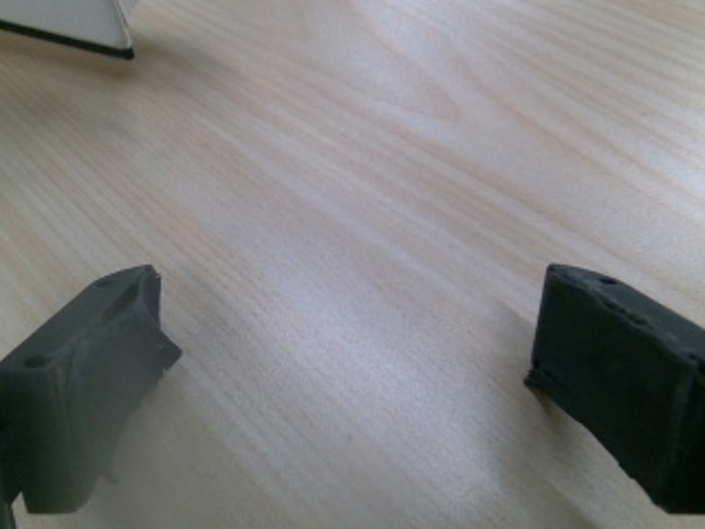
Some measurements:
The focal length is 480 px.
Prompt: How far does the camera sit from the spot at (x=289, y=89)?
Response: approximately 141 mm

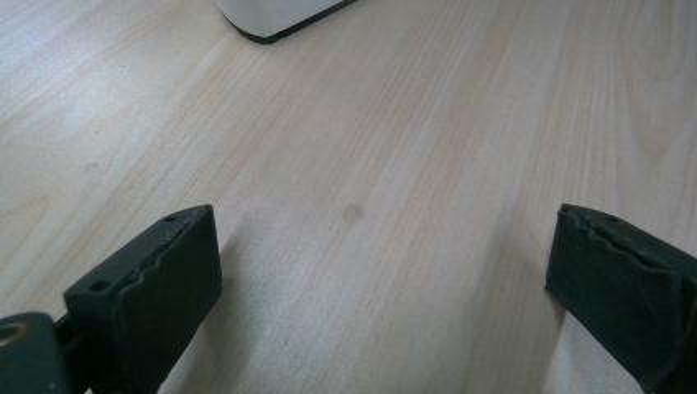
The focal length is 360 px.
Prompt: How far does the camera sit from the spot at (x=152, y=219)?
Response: approximately 105 mm

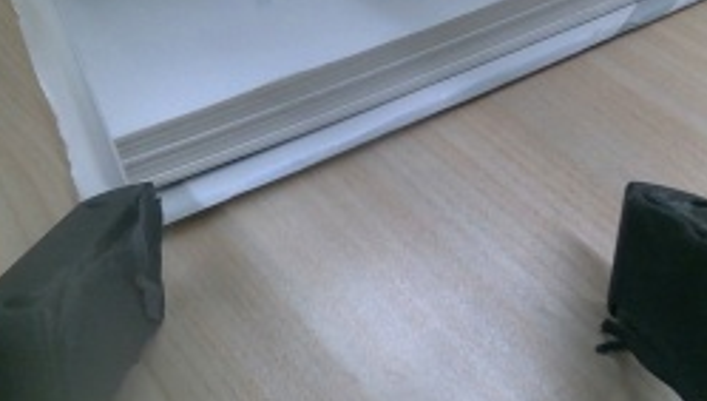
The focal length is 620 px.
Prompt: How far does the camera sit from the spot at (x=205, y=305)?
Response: approximately 104 mm

